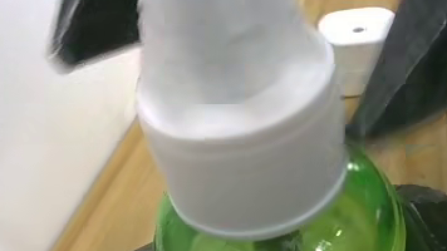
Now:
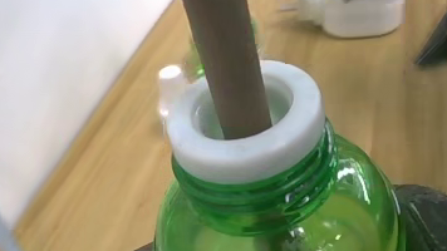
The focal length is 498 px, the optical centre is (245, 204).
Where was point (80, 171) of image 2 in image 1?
[87, 237]
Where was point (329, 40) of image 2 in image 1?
hidden
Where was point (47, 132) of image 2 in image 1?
[54, 200]
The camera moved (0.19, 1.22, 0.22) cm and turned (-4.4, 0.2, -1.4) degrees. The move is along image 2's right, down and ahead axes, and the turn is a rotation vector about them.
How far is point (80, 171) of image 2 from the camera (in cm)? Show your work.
In image 1: (87, 237)
Lens distortion: small
Without the rotation = (87, 237) rotated by (4.4, -0.2, 1.4) degrees = (85, 195)
Disparity in y = 195 - 171 = 24 px
Pixels from centre = 195 - 204 = -9 px
Depth = (focal length * move down - pixels from centre * move ahead) / disparity = (498 * 1.22 - (-9) * 0.22) / 24 = (607.56 - (-1.98)) / 24 = 609.54 / 24 = 25.4 cm
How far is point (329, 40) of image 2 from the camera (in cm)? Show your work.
In image 1: hidden, so can't triangulate
Depth ~ 33.3 cm
